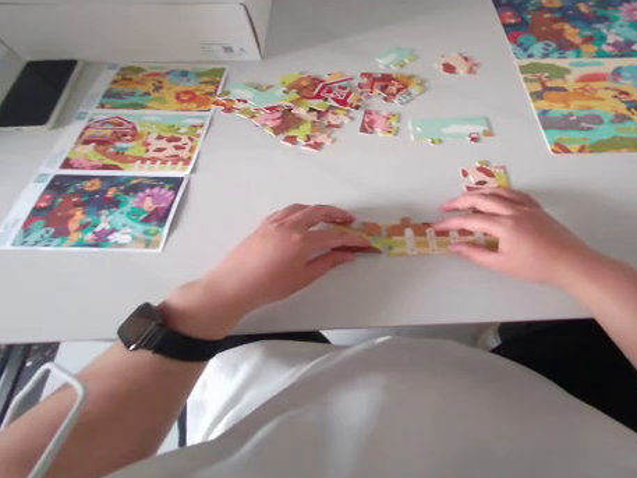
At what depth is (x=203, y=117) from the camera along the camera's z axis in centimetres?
58.7

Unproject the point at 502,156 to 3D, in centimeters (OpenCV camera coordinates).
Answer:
(23.5, -13.6, 52.0)

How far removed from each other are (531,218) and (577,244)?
0.05 m

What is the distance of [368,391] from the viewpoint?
397 mm

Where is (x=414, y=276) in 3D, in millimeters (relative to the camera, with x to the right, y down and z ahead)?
(96, 47, 448)

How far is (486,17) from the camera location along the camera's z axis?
2.059 ft

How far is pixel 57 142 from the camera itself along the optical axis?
591 mm

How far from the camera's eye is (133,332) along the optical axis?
39.2 cm

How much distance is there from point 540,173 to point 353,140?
246 millimetres

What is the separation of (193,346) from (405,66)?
0.54m

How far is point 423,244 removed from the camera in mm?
488

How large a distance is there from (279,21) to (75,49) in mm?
308

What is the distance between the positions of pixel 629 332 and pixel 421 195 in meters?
0.26

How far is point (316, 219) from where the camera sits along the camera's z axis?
453 millimetres

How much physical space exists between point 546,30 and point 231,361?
0.80 meters

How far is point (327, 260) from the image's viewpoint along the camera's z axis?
1.480 feet

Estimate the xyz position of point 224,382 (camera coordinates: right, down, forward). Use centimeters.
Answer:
(-10.3, 21.3, 60.3)

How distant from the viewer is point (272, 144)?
0.56m
